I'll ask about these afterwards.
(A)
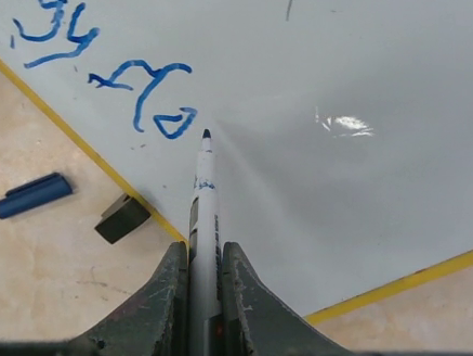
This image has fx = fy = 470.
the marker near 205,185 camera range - 157 millimetres
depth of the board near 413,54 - 144 millimetres
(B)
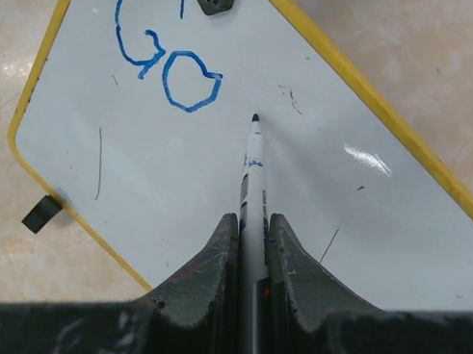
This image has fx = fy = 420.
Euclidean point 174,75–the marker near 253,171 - 70 millimetres
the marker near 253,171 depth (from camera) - 156 millimetres
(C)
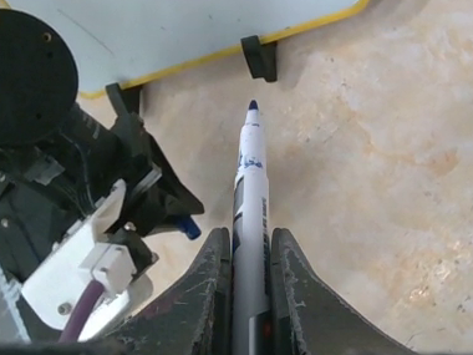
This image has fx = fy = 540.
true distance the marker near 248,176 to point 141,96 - 366 millimetres
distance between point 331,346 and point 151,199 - 250 millimetres
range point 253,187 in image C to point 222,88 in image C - 304 millimetres
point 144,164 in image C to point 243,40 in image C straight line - 135 millimetres
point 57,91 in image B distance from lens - 239 millimetres
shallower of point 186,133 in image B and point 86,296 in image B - point 186,133 in image B
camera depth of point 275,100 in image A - 173 millimetres
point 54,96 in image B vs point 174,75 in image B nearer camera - point 174,75 in image B
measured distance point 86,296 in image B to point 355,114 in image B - 249 millimetres
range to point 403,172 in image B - 165 millimetres
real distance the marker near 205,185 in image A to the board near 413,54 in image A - 76 millimetres
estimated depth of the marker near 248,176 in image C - 157 millimetres
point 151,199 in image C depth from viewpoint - 313 millimetres
